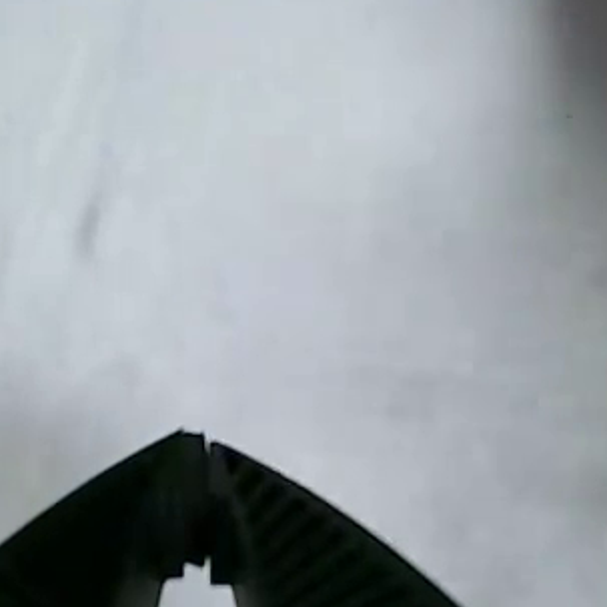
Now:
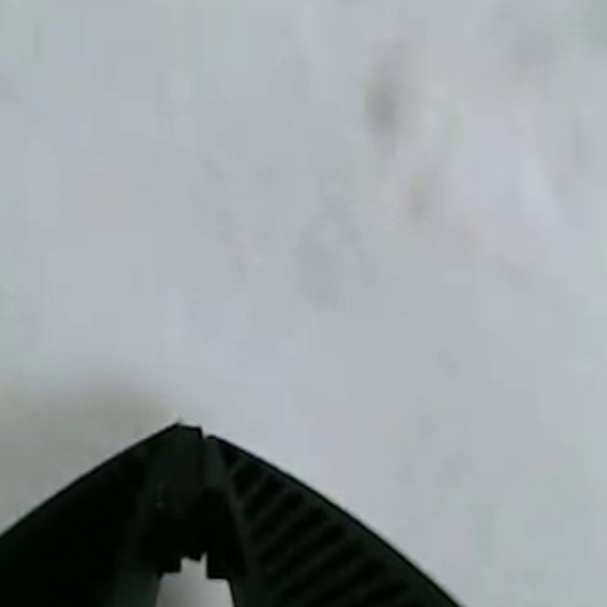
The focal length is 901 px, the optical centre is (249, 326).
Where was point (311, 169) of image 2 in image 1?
out of view
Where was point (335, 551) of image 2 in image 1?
on the gripper
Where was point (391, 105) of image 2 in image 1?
out of view
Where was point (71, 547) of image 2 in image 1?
on the gripper
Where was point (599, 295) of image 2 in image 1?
out of view
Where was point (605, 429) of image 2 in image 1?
out of view
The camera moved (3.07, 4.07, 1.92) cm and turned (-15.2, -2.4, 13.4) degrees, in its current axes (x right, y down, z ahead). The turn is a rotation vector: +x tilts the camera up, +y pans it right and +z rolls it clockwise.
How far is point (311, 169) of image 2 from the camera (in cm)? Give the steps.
In image 1: out of view, so can't triangulate
Estimated depth: about 14.7 cm
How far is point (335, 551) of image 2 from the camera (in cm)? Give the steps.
In image 1: it moves with the camera, so can't triangulate
Estimated depth: about 10.7 cm
